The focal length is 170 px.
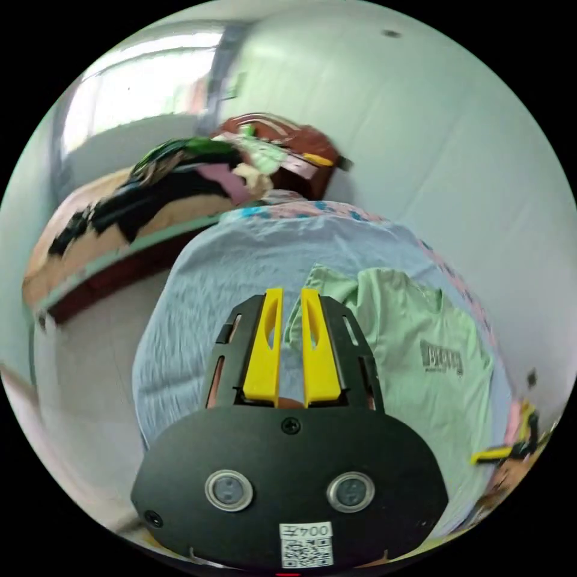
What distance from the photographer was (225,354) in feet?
0.243

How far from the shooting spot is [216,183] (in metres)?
1.180

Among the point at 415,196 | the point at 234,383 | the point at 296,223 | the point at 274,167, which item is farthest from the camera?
the point at 274,167

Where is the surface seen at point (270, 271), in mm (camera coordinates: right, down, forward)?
(-49, -54, 393)

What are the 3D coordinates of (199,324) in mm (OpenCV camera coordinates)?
(-164, 53, 272)

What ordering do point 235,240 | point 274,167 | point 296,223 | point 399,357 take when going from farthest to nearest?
1. point 274,167
2. point 296,223
3. point 235,240
4. point 399,357

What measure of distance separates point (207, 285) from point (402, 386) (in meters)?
0.462

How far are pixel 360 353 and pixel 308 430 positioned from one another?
0.045 metres

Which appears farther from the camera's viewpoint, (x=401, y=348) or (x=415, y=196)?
(x=415, y=196)

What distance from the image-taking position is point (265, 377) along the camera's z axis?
0.217 ft

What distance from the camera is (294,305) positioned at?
344 mm

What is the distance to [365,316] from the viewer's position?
1.213ft

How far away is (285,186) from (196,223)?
3.019ft

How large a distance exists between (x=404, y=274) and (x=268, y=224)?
19.33 inches

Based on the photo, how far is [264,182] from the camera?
149.0cm

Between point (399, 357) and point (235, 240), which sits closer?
point (399, 357)

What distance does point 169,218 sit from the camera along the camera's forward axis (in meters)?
1.080

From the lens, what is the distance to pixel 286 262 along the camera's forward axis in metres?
0.424

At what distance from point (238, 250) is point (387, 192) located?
1.305m

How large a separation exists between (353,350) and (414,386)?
371mm

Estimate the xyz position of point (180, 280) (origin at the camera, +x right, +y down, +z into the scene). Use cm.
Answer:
(-23.4, -2.8, 31.0)

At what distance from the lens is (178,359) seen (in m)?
0.225

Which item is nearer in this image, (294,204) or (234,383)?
(234,383)
